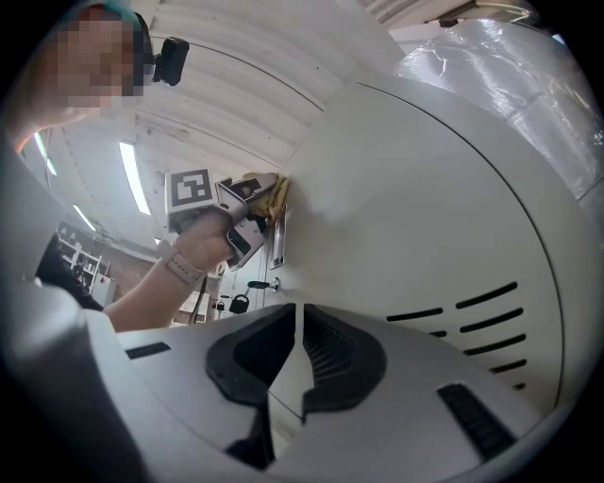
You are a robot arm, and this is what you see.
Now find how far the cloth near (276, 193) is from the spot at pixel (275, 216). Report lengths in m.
0.043 m

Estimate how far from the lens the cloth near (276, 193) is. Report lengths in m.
0.257 m

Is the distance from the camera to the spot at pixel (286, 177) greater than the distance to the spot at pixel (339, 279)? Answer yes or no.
yes

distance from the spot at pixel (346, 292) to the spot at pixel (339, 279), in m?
0.012 m

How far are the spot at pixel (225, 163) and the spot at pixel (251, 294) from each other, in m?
1.589 m

